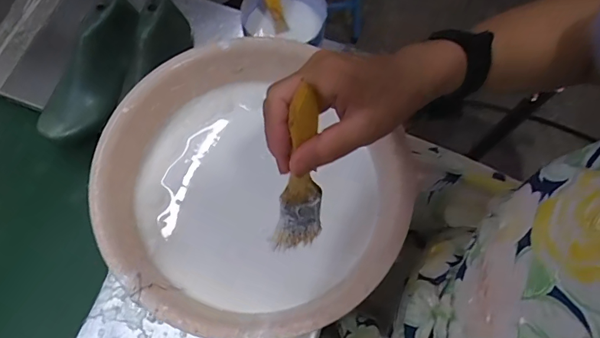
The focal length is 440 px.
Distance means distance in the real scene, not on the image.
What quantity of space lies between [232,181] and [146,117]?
11.6cm

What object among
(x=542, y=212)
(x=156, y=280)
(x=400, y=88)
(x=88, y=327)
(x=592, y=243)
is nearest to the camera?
(x=592, y=243)

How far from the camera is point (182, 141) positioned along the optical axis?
50.5cm

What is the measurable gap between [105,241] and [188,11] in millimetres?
370

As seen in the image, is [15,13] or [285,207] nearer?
[285,207]

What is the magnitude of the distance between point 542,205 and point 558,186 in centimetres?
1.7

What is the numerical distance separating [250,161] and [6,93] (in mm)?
373

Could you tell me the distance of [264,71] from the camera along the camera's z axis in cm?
50.1

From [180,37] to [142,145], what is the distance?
0.184m

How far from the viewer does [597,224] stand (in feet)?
0.838

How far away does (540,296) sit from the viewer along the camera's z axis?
26.1 centimetres

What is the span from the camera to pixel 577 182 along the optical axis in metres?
0.279

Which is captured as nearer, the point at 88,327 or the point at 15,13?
the point at 88,327

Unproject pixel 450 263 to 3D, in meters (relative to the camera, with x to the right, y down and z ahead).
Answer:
(0.154, 0.096, 0.446)

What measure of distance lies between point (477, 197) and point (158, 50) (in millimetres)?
432

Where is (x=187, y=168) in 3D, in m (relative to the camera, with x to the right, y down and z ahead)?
(-0.127, -0.001, 0.494)

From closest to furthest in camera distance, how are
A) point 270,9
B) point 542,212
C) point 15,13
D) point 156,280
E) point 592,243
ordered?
1. point 592,243
2. point 542,212
3. point 156,280
4. point 270,9
5. point 15,13

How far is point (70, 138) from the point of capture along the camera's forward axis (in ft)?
1.801

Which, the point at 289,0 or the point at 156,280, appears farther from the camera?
the point at 289,0

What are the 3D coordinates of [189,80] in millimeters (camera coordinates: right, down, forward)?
(-122, -97, 483)

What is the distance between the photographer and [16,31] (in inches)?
24.56

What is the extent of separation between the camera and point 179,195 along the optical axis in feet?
1.573

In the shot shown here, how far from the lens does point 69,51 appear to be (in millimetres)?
605
